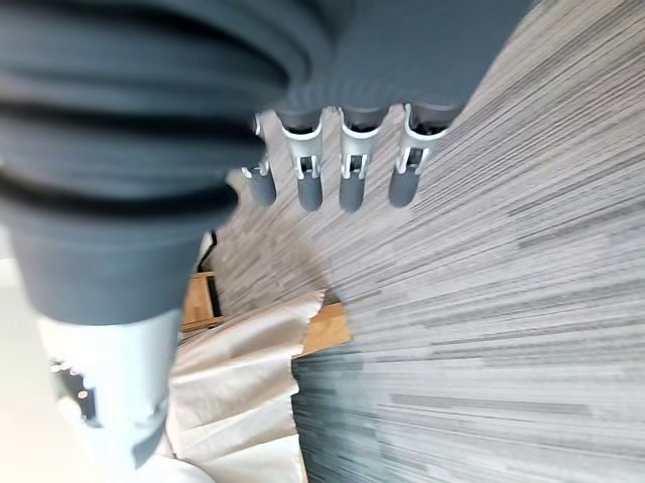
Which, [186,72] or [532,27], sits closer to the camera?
[186,72]

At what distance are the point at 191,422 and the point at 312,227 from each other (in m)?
0.655

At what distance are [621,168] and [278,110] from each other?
24.35 inches

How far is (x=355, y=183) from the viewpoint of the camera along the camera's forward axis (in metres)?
0.165

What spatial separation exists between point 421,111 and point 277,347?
787mm

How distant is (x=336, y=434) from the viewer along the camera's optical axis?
111.0cm

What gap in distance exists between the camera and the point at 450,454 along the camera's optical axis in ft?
2.500

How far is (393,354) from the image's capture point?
0.865m

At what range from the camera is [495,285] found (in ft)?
2.100

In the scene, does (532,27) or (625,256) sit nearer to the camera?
(625,256)

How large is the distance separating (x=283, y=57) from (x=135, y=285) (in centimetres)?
5.9

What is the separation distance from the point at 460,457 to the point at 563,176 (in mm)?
644

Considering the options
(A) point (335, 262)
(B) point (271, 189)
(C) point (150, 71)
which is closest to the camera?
(C) point (150, 71)

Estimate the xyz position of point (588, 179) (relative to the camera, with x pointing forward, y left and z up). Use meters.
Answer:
(0.505, -0.445, 0.123)

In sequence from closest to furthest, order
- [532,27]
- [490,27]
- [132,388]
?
1. [490,27]
2. [132,388]
3. [532,27]

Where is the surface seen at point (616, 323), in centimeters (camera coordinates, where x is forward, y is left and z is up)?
(50.1, -48.8, -10.6)

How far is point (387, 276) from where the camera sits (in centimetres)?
85.1

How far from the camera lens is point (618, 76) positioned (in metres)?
0.460

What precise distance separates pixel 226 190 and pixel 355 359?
0.985 m

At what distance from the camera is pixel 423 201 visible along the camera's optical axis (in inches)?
29.05

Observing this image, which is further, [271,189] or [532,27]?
[532,27]

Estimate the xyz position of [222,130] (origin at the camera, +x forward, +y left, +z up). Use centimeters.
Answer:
(6.4, 1.7, 2.5)

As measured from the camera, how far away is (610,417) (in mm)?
518
